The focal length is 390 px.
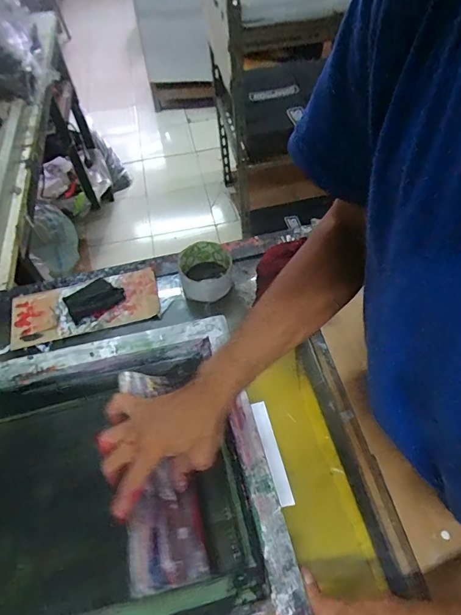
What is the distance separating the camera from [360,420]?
0.478 meters

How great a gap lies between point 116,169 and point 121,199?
13.8 centimetres

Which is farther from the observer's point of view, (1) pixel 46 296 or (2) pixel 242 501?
(1) pixel 46 296

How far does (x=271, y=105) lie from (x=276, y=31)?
0.316m

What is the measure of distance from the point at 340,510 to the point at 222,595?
0.173m

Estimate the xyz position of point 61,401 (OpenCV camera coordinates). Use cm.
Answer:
(-21.8, 12.1, 50.8)

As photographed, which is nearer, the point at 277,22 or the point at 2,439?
the point at 2,439

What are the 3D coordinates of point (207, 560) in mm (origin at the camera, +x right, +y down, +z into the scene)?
(-23, 251, 391)

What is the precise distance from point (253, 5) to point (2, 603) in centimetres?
127.3

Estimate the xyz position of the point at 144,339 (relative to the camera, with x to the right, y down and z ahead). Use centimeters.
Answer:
(-11.1, 4.2, 51.3)

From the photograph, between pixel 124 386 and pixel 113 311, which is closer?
pixel 124 386

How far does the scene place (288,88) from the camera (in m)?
1.483

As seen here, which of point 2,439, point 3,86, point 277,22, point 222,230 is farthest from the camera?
point 222,230

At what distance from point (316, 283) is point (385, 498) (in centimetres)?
25.2

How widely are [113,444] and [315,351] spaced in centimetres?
28.8

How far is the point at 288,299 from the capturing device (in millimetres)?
412

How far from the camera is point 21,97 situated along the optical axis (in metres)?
0.982

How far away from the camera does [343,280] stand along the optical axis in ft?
1.348

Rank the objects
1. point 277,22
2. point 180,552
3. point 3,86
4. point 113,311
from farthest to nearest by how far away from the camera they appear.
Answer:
1. point 277,22
2. point 3,86
3. point 113,311
4. point 180,552

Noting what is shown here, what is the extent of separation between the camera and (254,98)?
1.364 m

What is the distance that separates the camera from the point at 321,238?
409mm

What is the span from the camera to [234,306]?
0.588m

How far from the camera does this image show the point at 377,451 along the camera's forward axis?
0.459 m
